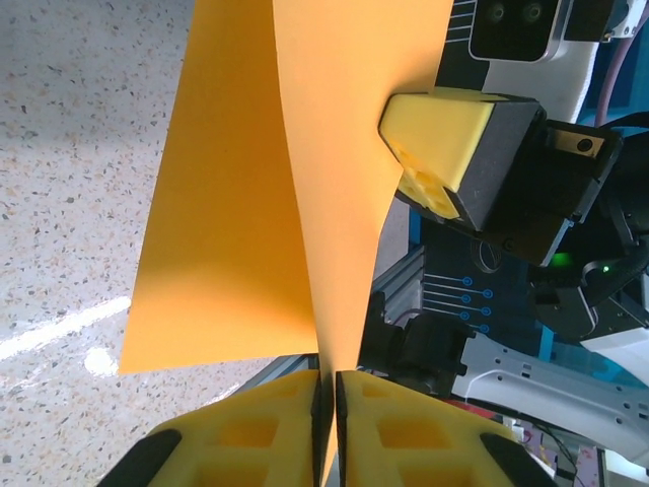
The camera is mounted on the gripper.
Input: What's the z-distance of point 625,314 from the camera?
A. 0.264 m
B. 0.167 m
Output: A
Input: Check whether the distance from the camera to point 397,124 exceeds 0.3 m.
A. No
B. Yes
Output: A
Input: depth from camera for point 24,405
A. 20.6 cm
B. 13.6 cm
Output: A
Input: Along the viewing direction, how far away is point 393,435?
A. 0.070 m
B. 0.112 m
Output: A
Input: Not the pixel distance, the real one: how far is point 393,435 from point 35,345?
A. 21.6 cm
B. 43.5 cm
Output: A
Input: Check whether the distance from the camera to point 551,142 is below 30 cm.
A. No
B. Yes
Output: B
